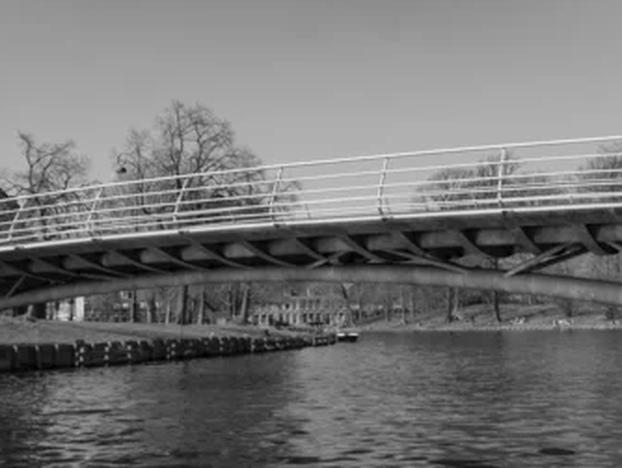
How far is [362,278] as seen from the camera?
2245 cm

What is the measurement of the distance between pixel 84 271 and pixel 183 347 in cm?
2980

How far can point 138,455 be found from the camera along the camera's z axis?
18.9 meters

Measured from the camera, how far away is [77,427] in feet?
77.0

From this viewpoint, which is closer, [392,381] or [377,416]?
[377,416]

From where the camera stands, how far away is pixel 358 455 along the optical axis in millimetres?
18830

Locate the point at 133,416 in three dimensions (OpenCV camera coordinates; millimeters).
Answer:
(-4729, 4845, 25827)

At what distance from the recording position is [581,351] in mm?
62678

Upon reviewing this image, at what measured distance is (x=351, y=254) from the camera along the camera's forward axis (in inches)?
943

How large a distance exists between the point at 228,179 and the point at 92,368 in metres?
24.5

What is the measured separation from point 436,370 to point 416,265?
2418 cm

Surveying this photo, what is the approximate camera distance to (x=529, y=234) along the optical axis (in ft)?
66.7

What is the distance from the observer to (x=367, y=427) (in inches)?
920

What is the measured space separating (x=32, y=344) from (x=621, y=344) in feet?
156

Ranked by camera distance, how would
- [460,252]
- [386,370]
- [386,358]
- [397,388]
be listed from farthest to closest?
[386,358] → [386,370] → [397,388] → [460,252]

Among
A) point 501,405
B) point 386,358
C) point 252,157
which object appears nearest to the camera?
point 501,405

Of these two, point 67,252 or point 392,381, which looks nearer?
point 67,252

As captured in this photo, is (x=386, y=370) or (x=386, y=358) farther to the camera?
(x=386, y=358)

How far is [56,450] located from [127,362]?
32.1 meters

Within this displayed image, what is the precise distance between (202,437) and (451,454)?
19.3 ft

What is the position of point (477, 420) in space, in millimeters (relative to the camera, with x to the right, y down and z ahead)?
(4223, 4705, 24428)

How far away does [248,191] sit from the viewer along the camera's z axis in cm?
6457

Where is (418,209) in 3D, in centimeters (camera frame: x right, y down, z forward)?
(230, -52, 2056)
